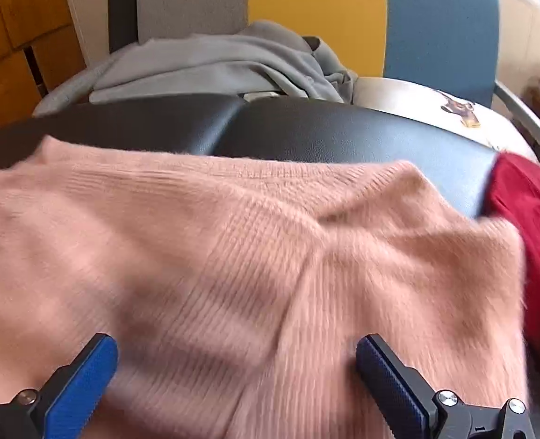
**Question:** At what distance from the camera does pixel column 382, row 142 appear in mm? Number only.
**Answer:** 273

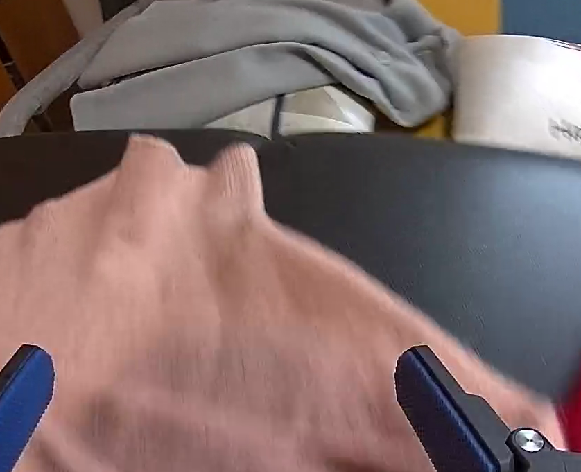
**Question:** At what distance from the camera does pixel column 166, row 66 appear in mm? Number only.
**Answer:** 609

